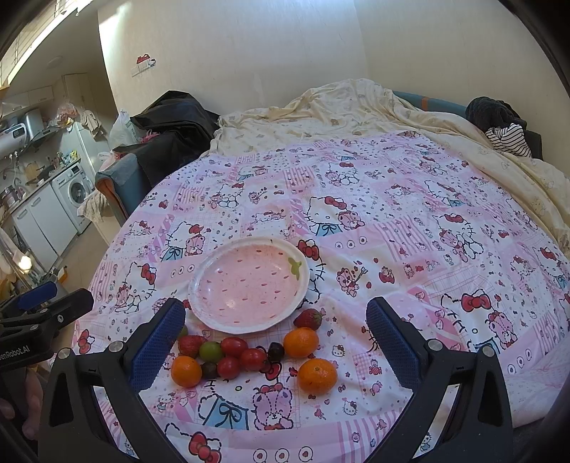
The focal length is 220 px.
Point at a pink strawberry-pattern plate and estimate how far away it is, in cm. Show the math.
Position in the image: (200, 284)
Edges: (193, 312), (304, 257)
Size in the image = sqrt((304 - 193)^2 + (312 - 257)^2) = 124 px
Actual size ≈ 19.8 cm
Depth = focal length * actual size / size in the image = 220 * 19.8 / 124 = 35.1 cm
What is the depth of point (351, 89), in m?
1.204
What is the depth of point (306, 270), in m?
0.335
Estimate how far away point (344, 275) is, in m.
0.333
